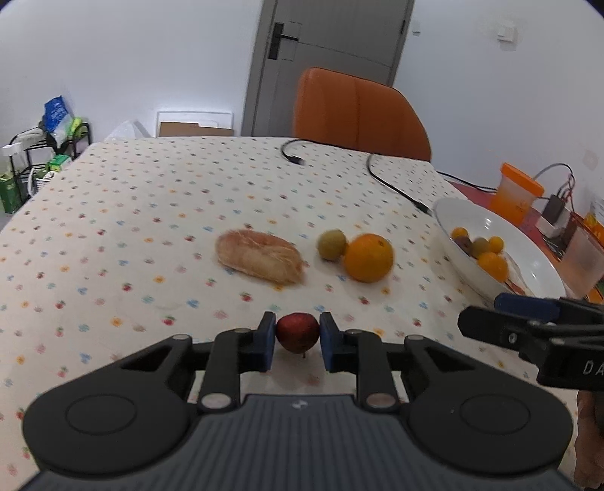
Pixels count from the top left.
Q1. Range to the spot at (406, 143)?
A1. approx. 28.7 inches

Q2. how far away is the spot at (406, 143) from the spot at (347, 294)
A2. approx. 26.7 inches

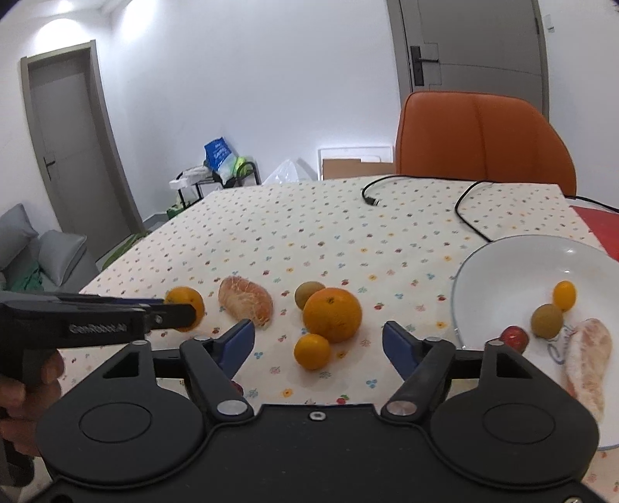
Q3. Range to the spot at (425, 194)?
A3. approx. 16.3 inches

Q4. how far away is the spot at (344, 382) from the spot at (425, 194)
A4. approx. 13.0 inches

